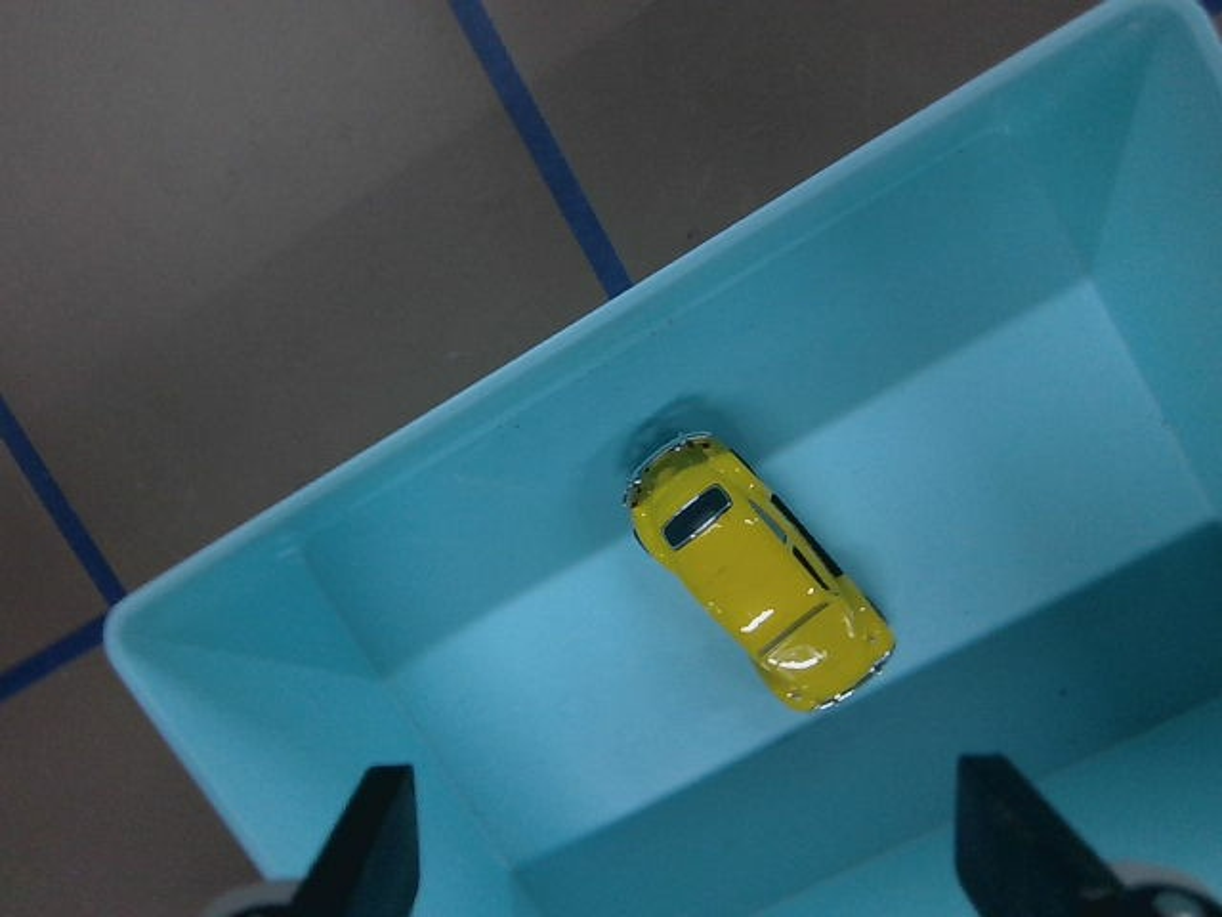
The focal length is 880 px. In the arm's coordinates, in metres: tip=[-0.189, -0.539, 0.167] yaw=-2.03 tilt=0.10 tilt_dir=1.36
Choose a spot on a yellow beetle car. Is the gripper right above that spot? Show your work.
Yellow beetle car: at (711, 520)
Going straight down, the gripper lands at: (691, 588)
Gap right in the image ~ 0.007 m
Gap up in the image ~ 0.024 m
Image right, in the arm's axes = (cos(yaw), sin(yaw)) = (cos(-2.03), sin(-2.03)) = (-0.443, -0.896)
Image up, in the arm's axes = (-sin(yaw), cos(yaw)) = (0.896, -0.443)
Move = gap right * image right + gap up * image up = 0.007 * (-0.443, -0.896) + 0.024 * (0.896, -0.443) = (0.018, -0.017) m
Goal = tip + move = (-0.189, -0.539) + (0.018, -0.017) = (-0.171, -0.556) m
Length of the move = sqrt(0.018**2 + (-0.017)**2) = 0.025 m
Lined up (within 0.02 m)? 0.025 >= 0.02, so no
